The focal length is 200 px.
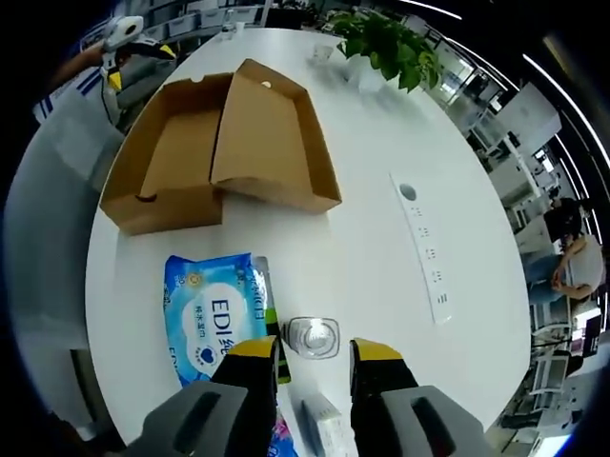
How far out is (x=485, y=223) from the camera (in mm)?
432

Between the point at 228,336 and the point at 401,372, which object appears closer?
the point at 401,372

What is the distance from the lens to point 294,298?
0.791ft

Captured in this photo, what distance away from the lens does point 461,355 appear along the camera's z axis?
269 millimetres

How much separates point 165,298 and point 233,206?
152mm

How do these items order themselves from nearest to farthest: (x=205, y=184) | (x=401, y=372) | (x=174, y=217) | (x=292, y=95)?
1. (x=401, y=372)
2. (x=205, y=184)
3. (x=174, y=217)
4. (x=292, y=95)

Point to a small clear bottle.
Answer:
[312, 334]

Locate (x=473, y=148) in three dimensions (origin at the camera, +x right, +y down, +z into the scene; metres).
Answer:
(2.368, -1.438, 2.046)

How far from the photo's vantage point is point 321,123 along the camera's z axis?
0.37 metres

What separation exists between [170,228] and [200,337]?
0.15 metres

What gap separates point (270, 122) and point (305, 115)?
0.09m

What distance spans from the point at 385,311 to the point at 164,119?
534mm

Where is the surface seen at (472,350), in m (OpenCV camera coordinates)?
(0.329, 0.221, 0.279)

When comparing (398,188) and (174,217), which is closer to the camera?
(174,217)

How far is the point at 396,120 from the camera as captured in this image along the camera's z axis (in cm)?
47.2

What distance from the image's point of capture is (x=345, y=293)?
25.9 cm

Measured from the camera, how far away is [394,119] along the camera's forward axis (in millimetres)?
469

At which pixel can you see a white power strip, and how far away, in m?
(424, 252), 0.319 m

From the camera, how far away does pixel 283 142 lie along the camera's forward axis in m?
0.28
